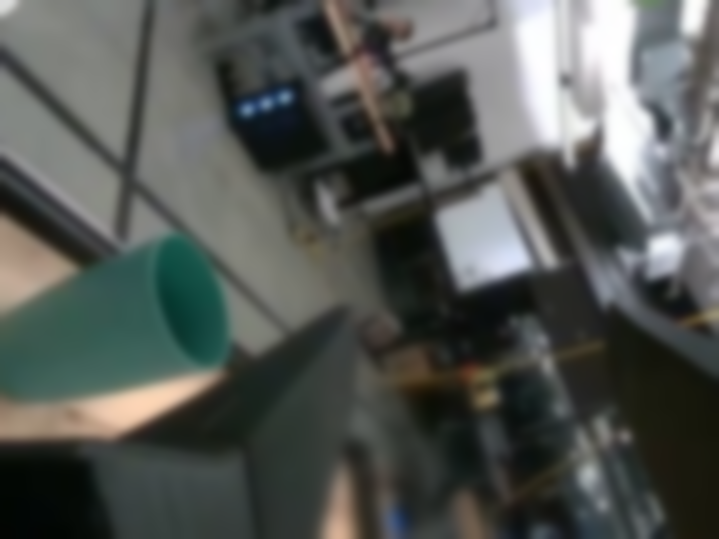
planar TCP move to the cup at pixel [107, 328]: Left 16.8 cm, then down 8.5 cm
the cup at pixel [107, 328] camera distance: 27.7 cm
